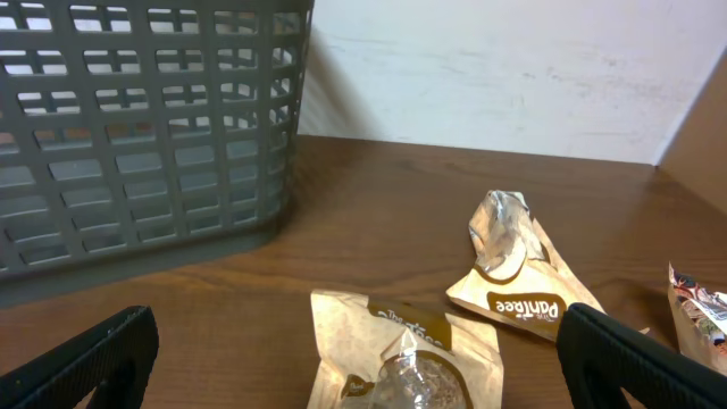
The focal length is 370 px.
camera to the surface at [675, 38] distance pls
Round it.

Approx. 55 cm

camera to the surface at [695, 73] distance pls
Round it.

Approx. 57 cm

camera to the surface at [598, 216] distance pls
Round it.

Approx. 49 cm

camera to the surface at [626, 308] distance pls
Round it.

Approx. 35 cm

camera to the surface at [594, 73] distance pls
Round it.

Approx. 57 cm

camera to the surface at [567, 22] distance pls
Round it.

Approx. 53 cm

